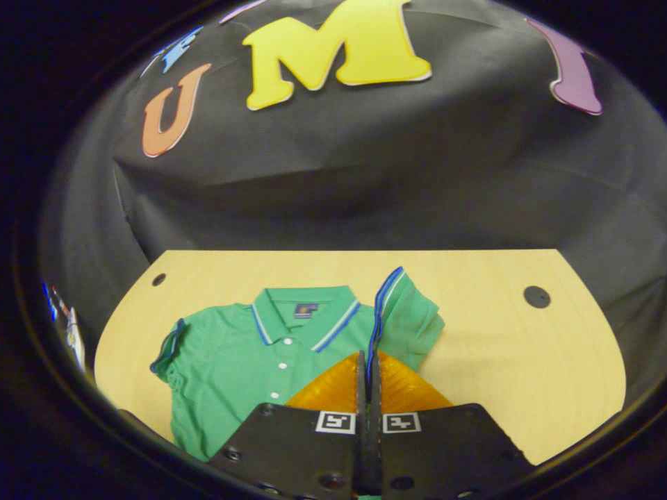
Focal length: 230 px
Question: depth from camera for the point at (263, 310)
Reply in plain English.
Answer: Around 327 millimeters.

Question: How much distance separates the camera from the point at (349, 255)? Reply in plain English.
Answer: The point at (349, 255) sits about 444 millimeters away.

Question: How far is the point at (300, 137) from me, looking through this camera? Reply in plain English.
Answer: The camera is 355 millimeters from the point at (300, 137).

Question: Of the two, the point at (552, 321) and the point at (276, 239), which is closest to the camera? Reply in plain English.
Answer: The point at (552, 321) is closest.

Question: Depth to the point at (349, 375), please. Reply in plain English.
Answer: Roughly 103 millimeters.

